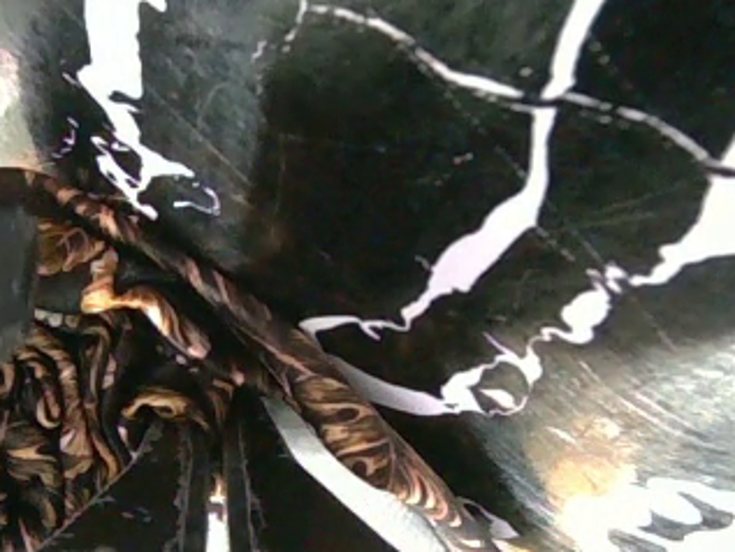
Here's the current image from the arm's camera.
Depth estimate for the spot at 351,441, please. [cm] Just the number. 11.5
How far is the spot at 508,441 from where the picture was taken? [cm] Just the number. 10.7
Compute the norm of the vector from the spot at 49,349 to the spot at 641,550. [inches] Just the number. 3.2
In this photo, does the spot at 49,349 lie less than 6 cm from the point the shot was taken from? No.
